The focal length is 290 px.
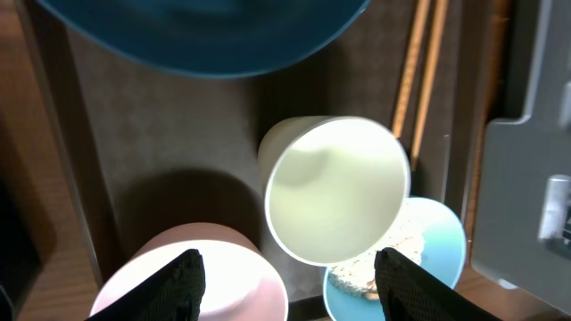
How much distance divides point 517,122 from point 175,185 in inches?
10.76

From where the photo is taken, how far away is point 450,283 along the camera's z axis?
9.19 inches

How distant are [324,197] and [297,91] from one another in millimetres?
77

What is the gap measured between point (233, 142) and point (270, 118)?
0.03 meters

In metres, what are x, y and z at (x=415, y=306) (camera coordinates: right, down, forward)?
(0.029, 0.033, 0.065)

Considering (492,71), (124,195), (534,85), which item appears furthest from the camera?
(492,71)

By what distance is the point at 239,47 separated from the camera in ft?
0.56

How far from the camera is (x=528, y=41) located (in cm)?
22.2

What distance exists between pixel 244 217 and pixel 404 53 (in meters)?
0.17

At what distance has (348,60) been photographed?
0.689ft

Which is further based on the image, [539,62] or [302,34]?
[539,62]

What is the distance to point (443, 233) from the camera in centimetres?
23.1

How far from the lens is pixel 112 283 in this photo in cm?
16.1

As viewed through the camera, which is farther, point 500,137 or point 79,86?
point 500,137

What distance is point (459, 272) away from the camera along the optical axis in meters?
0.23

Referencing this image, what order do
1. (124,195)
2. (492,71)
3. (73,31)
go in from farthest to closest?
(492,71) > (124,195) > (73,31)

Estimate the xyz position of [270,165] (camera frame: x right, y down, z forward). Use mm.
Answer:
(-8, 2, 140)

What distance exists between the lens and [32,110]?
0.17 metres

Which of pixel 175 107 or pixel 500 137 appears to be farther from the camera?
pixel 500 137

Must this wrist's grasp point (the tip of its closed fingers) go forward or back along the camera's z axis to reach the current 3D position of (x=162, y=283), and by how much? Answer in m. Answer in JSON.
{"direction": "back", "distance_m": 0.024}

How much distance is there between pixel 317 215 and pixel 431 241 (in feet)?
0.41

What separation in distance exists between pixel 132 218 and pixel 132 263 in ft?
0.16

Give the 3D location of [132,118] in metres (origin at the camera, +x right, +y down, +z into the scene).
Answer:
(-0.099, -0.028, 0.184)

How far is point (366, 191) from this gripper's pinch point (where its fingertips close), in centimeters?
9.3

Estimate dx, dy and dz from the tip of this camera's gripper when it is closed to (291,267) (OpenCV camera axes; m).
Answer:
(0.004, 0.056, 0.149)

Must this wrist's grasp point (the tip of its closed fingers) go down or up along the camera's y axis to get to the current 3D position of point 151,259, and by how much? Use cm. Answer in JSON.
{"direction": "down", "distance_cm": 2.4}

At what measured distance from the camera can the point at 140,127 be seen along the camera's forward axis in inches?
7.35
